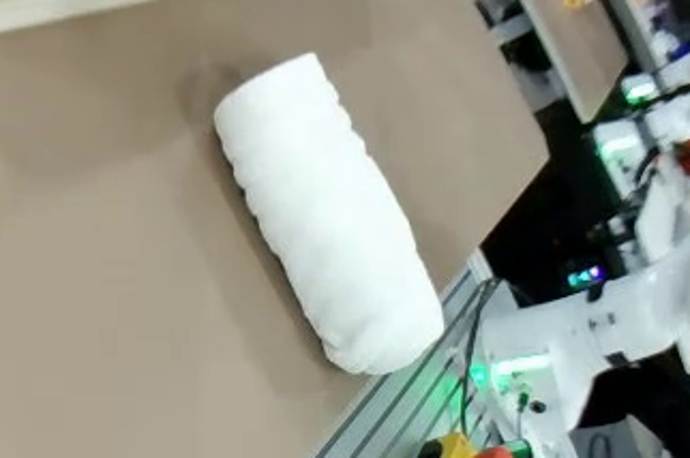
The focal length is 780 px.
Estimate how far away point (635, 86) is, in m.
2.200
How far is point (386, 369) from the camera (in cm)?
51.3
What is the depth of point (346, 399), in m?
0.539
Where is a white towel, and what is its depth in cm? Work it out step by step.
Location: (328, 208)
Edges: (255, 78), (408, 365)
Apparent size = sqrt((408 - 255)^2 + (365 - 78)^2) = 325 px
True size ≈ 21.0 cm
Depth = focal length * true size / apparent size = 780 * 21.0 / 325 = 50.4 cm
